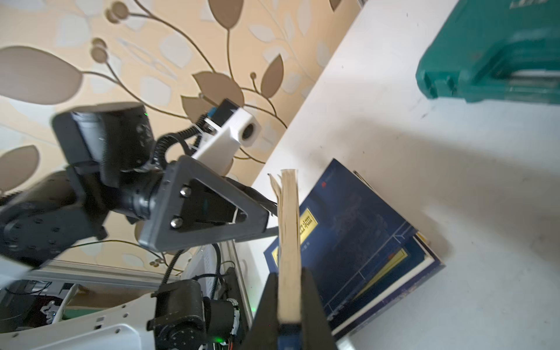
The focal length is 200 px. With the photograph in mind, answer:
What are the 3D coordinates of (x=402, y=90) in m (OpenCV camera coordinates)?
(0.192, -0.123, 0.319)

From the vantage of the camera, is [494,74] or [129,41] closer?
[494,74]

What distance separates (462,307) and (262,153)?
54.0 centimetres

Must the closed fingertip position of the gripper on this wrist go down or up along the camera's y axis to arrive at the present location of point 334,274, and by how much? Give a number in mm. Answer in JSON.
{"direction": "down", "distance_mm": 59}

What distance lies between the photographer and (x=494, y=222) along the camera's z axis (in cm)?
18.8

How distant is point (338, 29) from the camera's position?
1.887 ft

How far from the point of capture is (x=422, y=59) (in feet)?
0.824

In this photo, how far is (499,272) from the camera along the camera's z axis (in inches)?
6.83

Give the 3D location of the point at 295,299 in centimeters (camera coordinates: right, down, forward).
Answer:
(0.4, 4.6, 7.6)

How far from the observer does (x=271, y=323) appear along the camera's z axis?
0.064 meters

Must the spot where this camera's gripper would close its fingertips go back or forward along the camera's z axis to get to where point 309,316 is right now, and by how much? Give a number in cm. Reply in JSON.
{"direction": "back", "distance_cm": 2.9}

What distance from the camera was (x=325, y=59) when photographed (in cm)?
59.4

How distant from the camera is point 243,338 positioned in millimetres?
354

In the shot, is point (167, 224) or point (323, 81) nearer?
point (167, 224)

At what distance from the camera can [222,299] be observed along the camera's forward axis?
44.1 centimetres

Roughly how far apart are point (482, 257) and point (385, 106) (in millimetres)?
233

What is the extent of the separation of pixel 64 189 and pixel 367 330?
352 mm

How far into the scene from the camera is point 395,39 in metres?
0.375

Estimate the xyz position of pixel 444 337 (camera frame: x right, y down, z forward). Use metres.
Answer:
(0.150, 0.145, 0.183)

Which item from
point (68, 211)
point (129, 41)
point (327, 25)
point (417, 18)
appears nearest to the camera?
point (68, 211)

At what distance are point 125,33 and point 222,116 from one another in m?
0.365

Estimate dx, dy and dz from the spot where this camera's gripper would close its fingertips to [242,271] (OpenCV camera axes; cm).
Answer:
(-9.8, 16.5, 35.9)

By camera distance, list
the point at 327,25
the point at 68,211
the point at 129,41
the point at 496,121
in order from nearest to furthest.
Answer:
1. the point at 68,211
2. the point at 496,121
3. the point at 129,41
4. the point at 327,25

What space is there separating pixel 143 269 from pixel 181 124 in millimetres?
483

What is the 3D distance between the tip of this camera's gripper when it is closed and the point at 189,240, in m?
0.095

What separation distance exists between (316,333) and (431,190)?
24.4cm

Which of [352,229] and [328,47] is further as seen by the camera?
[328,47]
